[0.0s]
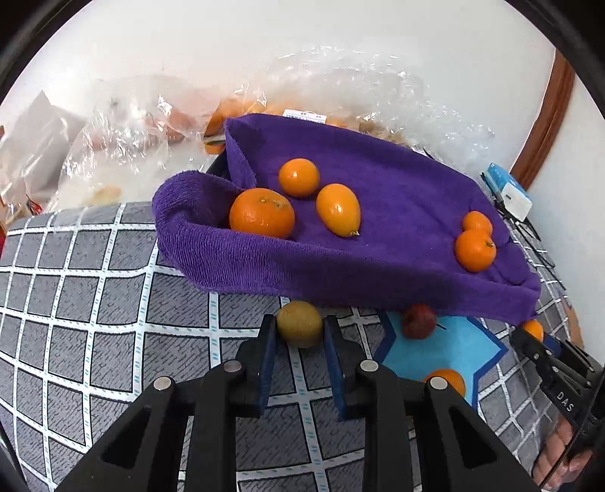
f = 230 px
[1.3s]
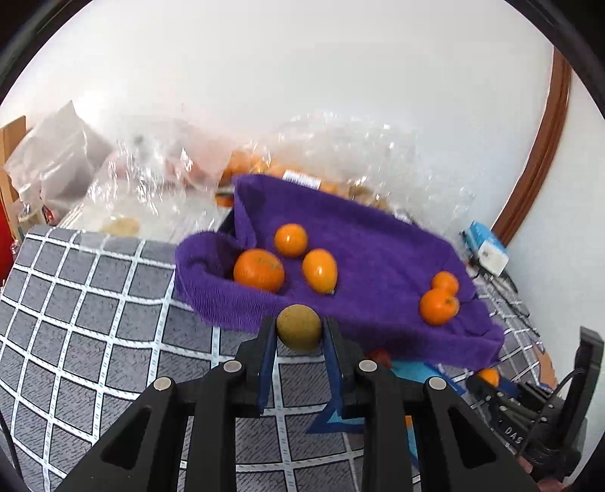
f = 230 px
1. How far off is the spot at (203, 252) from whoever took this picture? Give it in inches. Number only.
6.0
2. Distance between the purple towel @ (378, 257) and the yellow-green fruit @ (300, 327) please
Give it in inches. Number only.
8.3
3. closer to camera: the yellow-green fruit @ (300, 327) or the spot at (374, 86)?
yellow-green fruit @ (300, 327)
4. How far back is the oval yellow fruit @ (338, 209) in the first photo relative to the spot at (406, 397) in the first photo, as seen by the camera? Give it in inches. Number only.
3.7
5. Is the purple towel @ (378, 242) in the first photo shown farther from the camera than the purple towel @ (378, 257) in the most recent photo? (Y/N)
N
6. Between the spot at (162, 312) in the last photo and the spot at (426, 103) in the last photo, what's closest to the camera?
spot at (162, 312) in the last photo
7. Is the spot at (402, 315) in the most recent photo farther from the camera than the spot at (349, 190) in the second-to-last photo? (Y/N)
Y
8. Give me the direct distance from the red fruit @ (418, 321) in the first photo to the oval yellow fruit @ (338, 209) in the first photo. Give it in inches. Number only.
3.6
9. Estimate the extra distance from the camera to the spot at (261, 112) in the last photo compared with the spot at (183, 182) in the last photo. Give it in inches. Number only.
4.5
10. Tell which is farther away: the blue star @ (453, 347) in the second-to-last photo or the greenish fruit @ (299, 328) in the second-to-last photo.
blue star
